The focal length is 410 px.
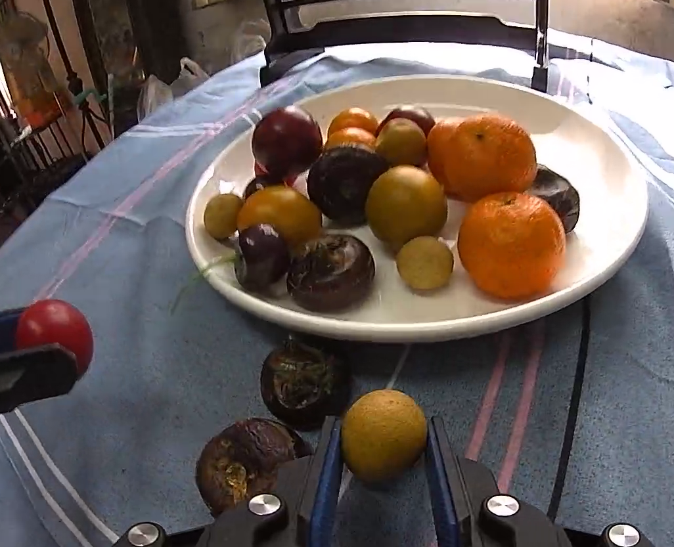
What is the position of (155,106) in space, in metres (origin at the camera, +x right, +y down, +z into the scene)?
(-0.601, -0.559, 1.152)

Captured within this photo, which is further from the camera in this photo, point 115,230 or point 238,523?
point 115,230

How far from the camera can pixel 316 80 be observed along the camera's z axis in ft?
1.371

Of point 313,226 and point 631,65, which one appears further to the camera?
point 631,65

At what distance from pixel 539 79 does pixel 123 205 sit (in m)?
0.421

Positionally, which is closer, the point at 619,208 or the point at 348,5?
the point at 619,208

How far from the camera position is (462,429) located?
0.436ft

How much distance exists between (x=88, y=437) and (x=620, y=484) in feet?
0.756

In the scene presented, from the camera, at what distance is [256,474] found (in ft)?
0.380

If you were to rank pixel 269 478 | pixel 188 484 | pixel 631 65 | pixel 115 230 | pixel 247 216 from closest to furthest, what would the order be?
pixel 269 478 → pixel 188 484 → pixel 247 216 → pixel 115 230 → pixel 631 65

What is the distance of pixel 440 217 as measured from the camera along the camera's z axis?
0.575ft

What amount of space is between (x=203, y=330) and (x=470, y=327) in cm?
13.0

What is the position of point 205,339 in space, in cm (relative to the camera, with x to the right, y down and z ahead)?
(-6.5, 3.0, 18.9)

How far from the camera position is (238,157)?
267 millimetres

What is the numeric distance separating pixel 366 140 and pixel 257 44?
1148 mm

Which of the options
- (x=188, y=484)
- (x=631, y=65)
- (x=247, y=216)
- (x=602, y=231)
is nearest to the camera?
(x=188, y=484)

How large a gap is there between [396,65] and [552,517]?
485mm

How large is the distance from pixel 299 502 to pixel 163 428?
0.352ft

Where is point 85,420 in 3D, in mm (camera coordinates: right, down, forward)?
(-133, 69, 170)

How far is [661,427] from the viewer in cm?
10.5

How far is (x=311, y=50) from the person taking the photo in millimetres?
563

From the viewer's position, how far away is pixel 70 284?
10.27 inches

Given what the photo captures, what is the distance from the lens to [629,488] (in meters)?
0.094
